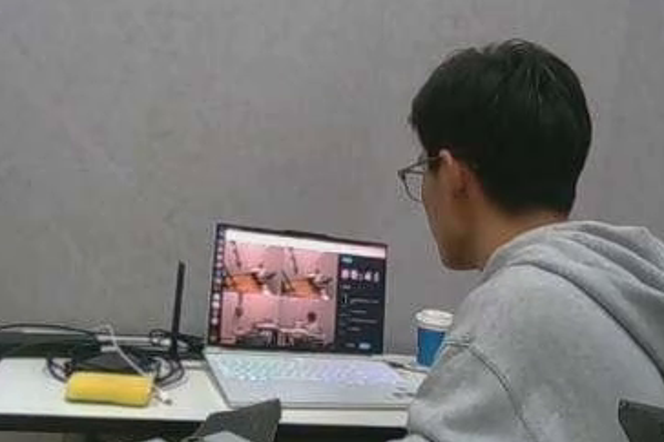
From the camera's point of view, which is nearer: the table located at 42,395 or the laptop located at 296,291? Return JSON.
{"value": "table"}
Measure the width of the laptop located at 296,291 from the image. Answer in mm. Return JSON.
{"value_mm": 341}
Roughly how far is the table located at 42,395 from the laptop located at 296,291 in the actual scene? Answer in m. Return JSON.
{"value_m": 0.483}
